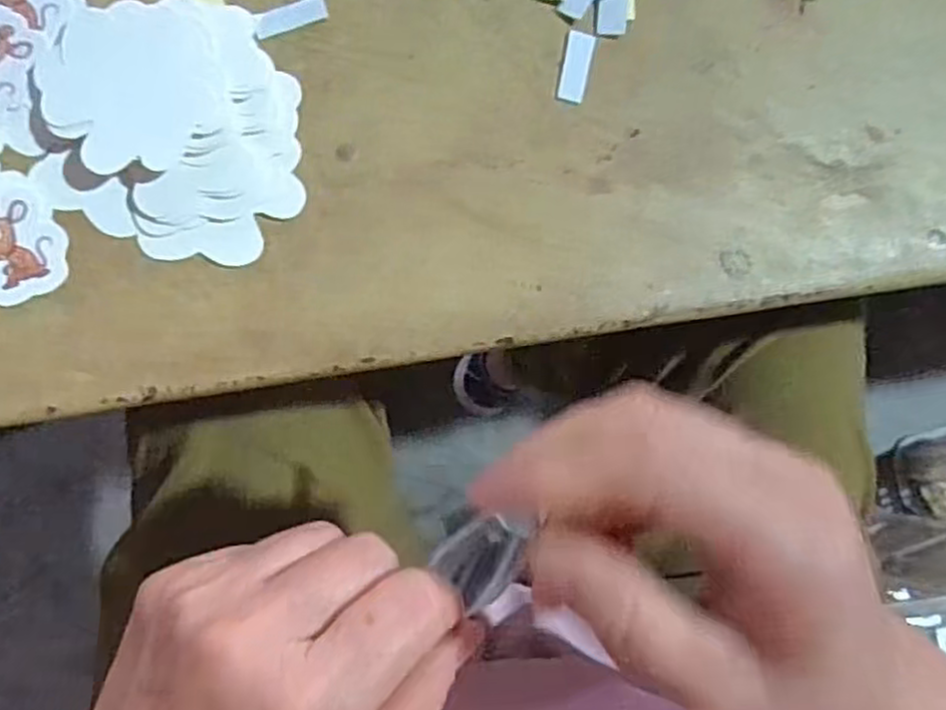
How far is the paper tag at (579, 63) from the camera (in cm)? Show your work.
Endpoints: (584, 32), (567, 103)
Physical span ≈ 2.8 cm
Apparent span = √((584 - 567)² + (103 - 32)²) = 73 px
Focal length ≈ 730 px
Distance from the camera = focal length · physical span / apparent span = 730 · 2.8 / 73 = 28.0 cm
